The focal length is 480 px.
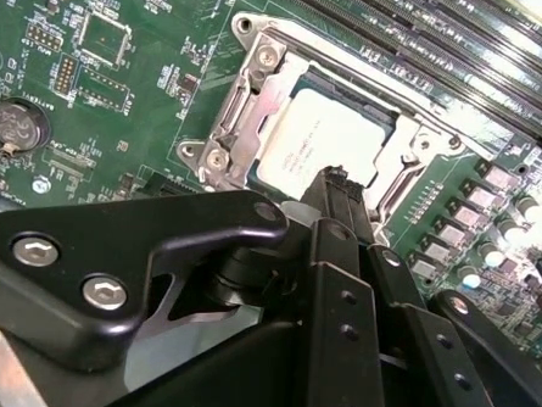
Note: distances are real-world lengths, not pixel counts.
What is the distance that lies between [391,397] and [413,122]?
0.417 ft

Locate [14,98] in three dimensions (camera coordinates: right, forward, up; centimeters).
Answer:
(-10.3, 20.0, 4.2)

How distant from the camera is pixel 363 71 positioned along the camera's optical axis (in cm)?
18.2

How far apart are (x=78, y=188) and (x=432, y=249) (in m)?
0.159

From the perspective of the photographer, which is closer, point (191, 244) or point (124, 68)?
point (191, 244)

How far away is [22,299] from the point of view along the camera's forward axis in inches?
2.66

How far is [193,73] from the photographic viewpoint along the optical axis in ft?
0.625

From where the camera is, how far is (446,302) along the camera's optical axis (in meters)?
0.115

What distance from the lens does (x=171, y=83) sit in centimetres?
19.3

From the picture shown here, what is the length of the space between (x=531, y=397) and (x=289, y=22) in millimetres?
142

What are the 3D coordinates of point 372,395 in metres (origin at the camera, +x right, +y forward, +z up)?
(0.015, 0.070, -0.029)

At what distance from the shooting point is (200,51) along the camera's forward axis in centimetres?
18.6

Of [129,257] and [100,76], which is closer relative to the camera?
[129,257]

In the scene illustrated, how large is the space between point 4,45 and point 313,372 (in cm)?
18.5

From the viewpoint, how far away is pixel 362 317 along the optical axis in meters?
0.088

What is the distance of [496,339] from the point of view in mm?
108

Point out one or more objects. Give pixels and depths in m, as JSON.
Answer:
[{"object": "cpu", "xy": [323, 127], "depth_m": 0.187}]
